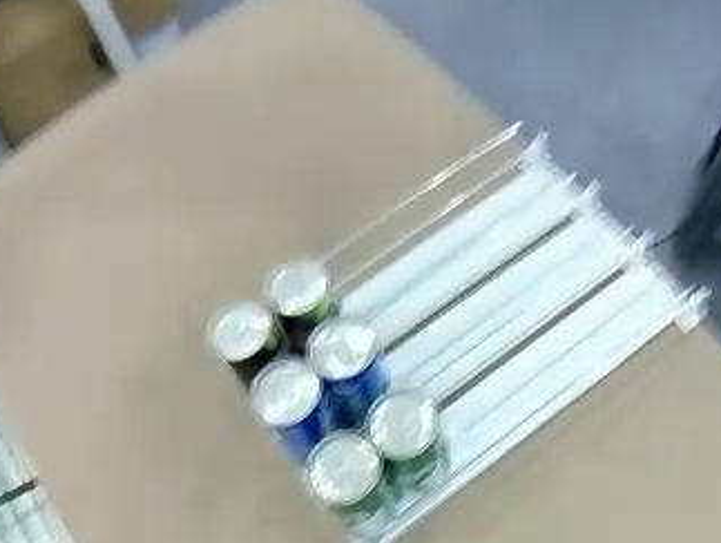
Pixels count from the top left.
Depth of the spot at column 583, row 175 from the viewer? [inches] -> Its depth is about 73.6 in.
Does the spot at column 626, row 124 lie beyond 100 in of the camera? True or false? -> false
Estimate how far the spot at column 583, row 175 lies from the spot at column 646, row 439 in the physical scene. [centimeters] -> Roughly 129.7 cm.
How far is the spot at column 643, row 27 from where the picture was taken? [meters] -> The depth is 2.076 m.
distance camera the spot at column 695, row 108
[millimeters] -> Looks like 1929 mm.
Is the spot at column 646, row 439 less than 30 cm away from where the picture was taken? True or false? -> false
